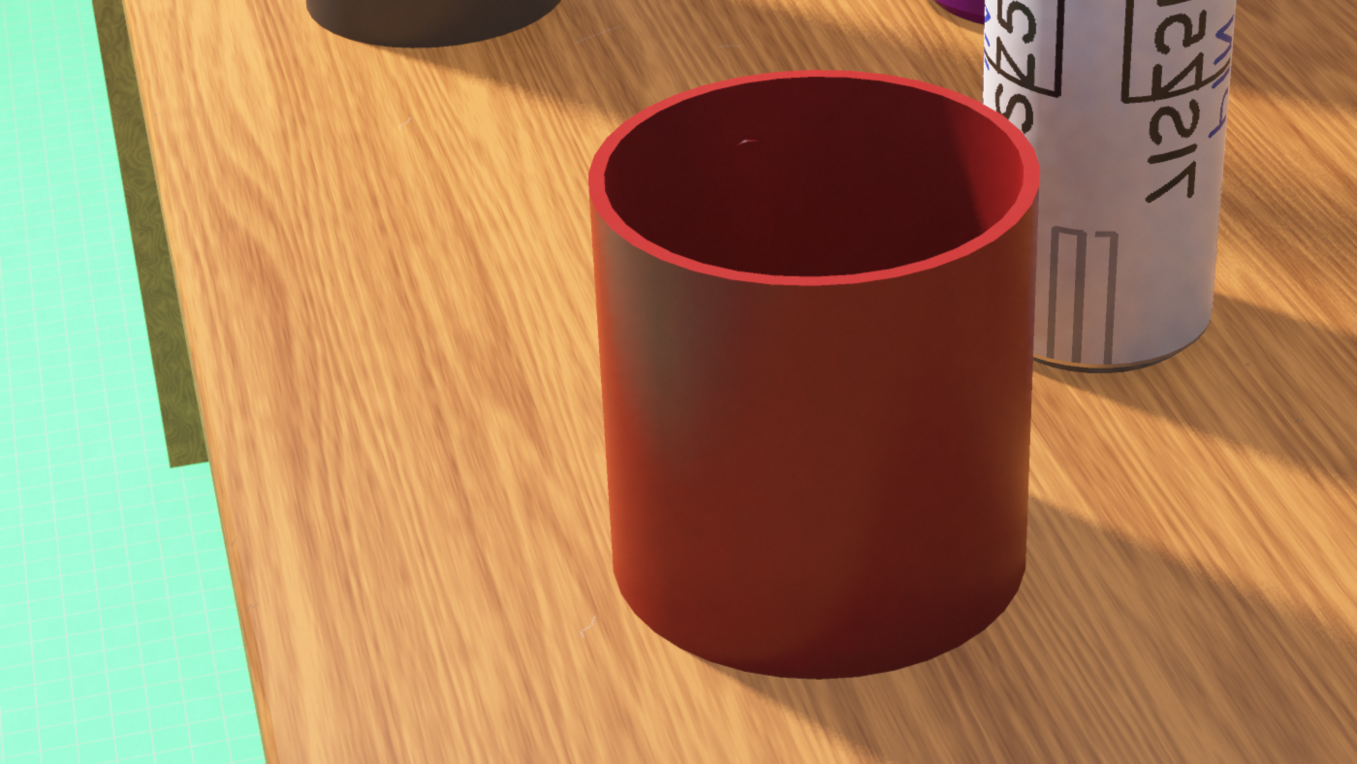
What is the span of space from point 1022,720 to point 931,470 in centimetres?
5.1

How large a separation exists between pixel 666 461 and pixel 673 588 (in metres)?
0.030

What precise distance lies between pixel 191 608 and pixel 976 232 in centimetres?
115.4

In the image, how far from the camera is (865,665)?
0.529m

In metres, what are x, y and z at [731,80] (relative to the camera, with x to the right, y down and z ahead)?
(0.011, -0.060, 0.551)

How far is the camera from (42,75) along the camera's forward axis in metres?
2.254

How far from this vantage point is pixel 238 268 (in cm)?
67.2

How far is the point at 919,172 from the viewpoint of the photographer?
554mm

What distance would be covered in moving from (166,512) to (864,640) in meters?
1.248

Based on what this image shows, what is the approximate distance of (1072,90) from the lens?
0.577m

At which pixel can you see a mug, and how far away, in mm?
(819, 397), 495 mm

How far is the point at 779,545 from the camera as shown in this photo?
51.3cm

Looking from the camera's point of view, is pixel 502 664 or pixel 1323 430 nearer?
pixel 502 664

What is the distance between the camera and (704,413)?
50.4 centimetres

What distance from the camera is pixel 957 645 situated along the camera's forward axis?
1.758ft

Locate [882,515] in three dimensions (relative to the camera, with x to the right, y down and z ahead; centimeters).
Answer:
(3.8, 2.5, 51.0)

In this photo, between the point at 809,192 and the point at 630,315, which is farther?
the point at 809,192
